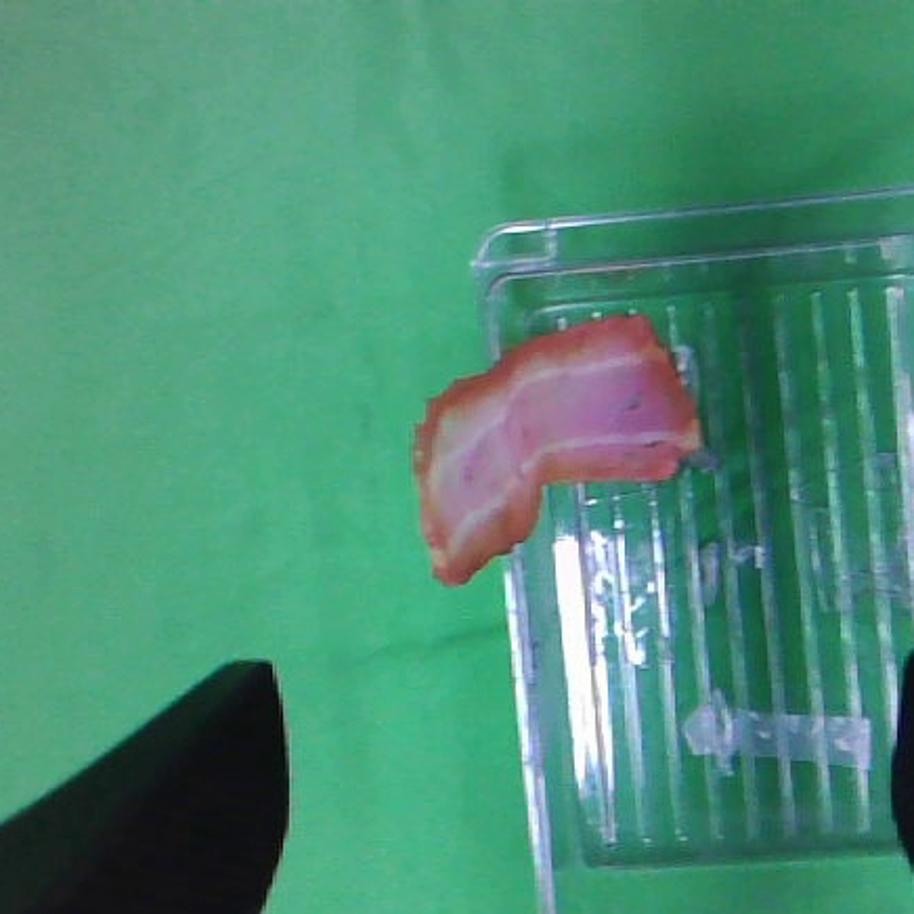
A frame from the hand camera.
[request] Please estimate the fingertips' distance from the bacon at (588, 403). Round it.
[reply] 19 cm
